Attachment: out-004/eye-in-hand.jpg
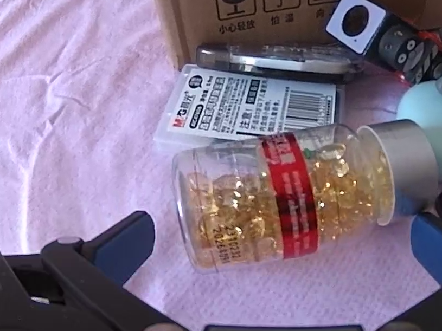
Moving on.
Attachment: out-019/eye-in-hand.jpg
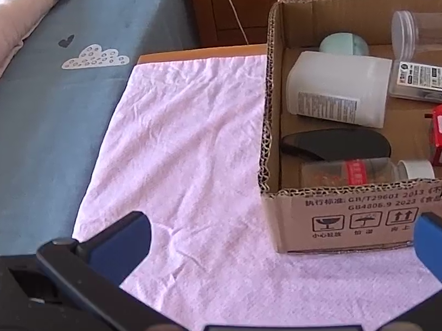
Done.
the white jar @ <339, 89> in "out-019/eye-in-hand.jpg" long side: 8.3 cm
